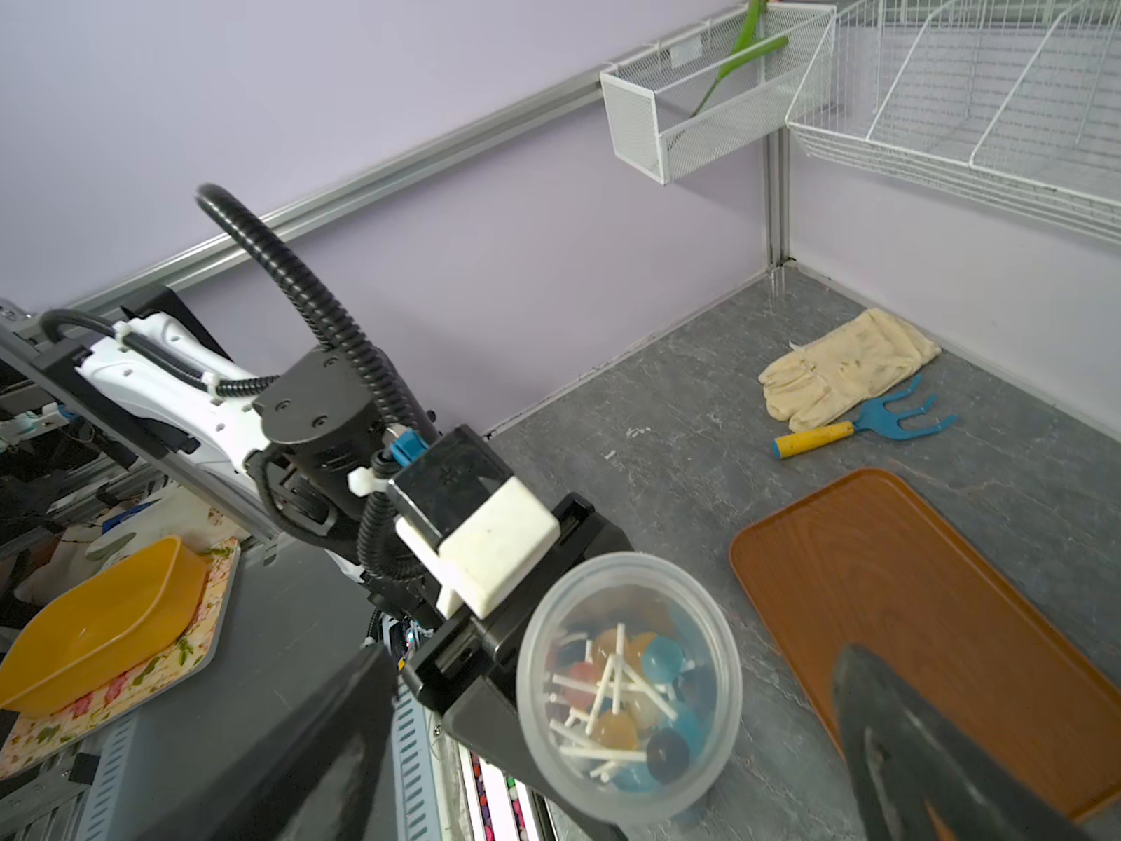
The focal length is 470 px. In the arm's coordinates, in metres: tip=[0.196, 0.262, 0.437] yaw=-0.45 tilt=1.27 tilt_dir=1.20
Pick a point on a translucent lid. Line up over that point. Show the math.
Translucent lid: pixel (655, 743)
Spot straight below the gripper: (653, 738)
Error right in the picture ≈ 0.000 m
Error up in the picture ≈ -0.001 m
Picture right, in the arm's axes = (cos(yaw), sin(yaw)) = (cos(-0.45), sin(-0.45)) = (0.900, -0.435)
Picture up, in the arm's axes = (-sin(yaw), cos(yaw)) = (0.435, 0.900)
Move = error right × picture right + error up × picture up = 0.000 × (0.900, -0.435) + (-0.001) × (0.435, 0.900) = (0.000, -0.001) m
Goal = tip + move = (0.196, 0.262) + (0.000, -0.001) = (0.196, 0.261) m
Length of the move = √(0.000² + (-0.001)²) = 0.001 m
Already lined up (within 0.02 m)? 0.001 < 0.02, so yes
